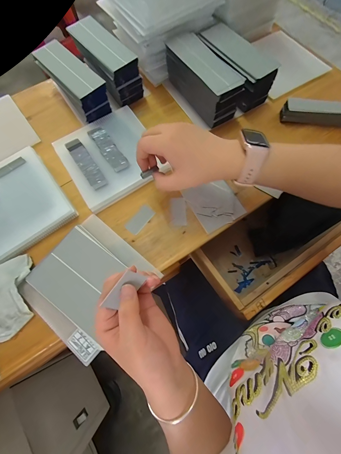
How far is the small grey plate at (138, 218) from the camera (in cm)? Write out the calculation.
Endpoints: (151, 207), (129, 231)
Actual size: about 5.4 cm
Size in the image = sqrt((151 - 129)^2 + (231 - 207)^2) = 33 px
Focal length: about 210 px
Depth = focal length * actual size / size in the image = 210 * 5.4 / 33 = 34.4 cm
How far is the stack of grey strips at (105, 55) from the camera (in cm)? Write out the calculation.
Endpoints: (81, 19), (141, 98)
Actual size: about 19.6 cm
Size in the image = sqrt((141 - 81)^2 + (98 - 19)^2) = 99 px
Depth = focal length * actual size / size in the image = 210 * 19.6 / 99 = 41.6 cm
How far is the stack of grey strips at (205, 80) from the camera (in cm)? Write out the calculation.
Endpoints: (169, 39), (235, 114)
Actual size: about 18.7 cm
Size in the image = sqrt((235 - 169)^2 + (114 - 39)^2) = 100 px
Depth = focal length * actual size / size in the image = 210 * 18.7 / 100 = 39.3 cm
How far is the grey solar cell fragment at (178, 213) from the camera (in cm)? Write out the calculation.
Endpoints: (177, 197), (179, 226)
Actual size: about 4.8 cm
Size in the image = sqrt((179 - 177)^2 + (226 - 197)^2) = 29 px
Depth = focal length * actual size / size in the image = 210 * 4.8 / 29 = 34.8 cm
